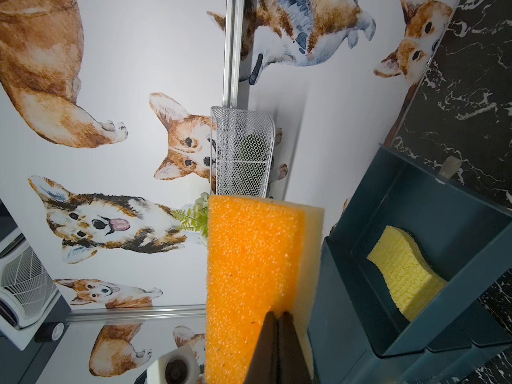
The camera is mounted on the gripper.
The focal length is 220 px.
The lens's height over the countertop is 39.9 cm.
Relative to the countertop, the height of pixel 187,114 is 50.4 cm.
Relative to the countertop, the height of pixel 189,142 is 50.2 cm.
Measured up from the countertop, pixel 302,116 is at 23.9 cm.
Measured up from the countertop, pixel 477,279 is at 15.9 cm.
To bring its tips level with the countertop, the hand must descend 37.2 cm.
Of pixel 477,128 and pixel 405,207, pixel 477,128 is lower.
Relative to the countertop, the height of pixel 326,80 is 20.3 cm.
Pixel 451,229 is 13.1 cm above the countertop.
